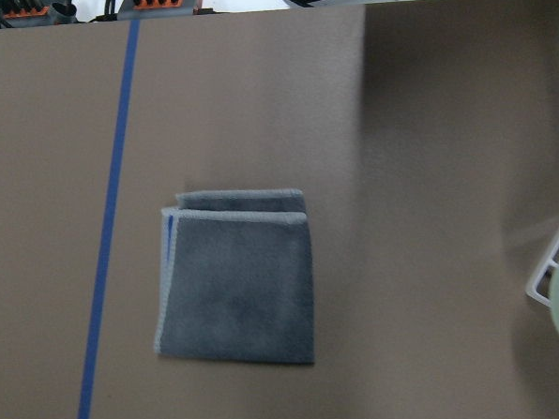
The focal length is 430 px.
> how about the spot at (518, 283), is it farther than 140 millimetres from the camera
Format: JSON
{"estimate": true}
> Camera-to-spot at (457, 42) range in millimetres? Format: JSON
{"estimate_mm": 367}
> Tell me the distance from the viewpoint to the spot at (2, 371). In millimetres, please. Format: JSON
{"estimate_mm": 362}
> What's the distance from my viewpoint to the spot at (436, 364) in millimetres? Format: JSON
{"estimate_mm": 317}
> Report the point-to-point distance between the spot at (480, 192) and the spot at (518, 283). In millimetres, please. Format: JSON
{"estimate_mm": 73}
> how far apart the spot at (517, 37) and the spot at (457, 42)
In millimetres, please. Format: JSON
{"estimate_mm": 48}
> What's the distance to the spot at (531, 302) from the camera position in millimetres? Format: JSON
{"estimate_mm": 317}
